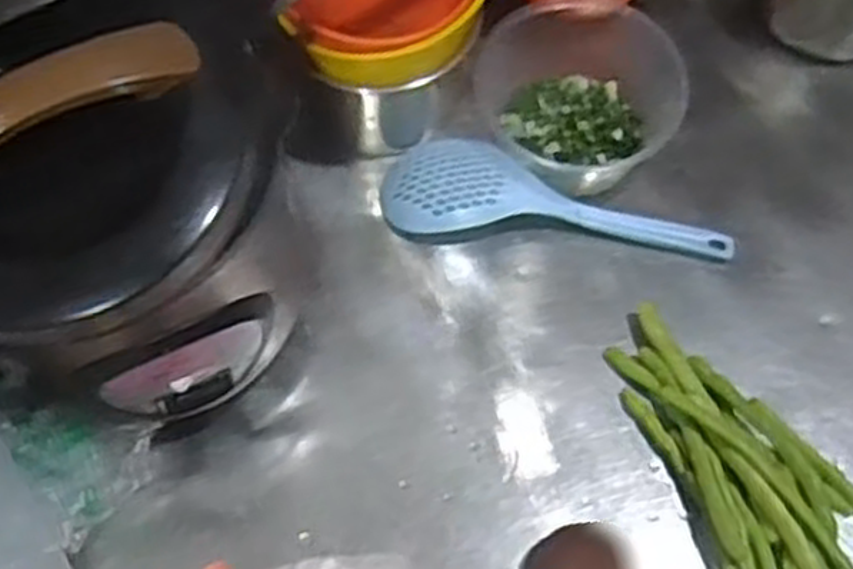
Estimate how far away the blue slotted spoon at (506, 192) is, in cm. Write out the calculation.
Edges: (382, 216), (735, 241)
Actual size parallel to the image plane ≈ 24.7 cm
Size in the image = sqrt((735 - 382)^2 + (241 - 216)^2) = 354 px
Focal length ≈ 1040 px
Depth = focal length * actual size / size in the image = 1040 * 24.7 / 354 = 72.6 cm
